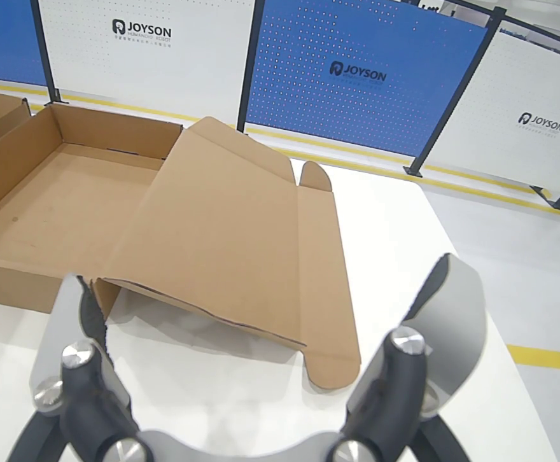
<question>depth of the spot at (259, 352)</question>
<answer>296mm.</answer>
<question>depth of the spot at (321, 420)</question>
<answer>261mm.</answer>
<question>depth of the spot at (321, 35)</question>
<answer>2115mm.</answer>
